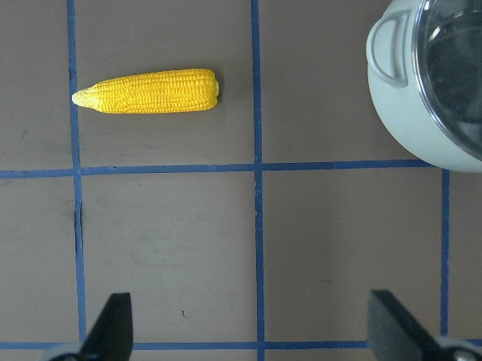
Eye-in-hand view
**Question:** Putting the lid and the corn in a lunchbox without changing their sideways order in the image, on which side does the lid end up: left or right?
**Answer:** Right

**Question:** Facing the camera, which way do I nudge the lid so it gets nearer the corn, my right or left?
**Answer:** Right

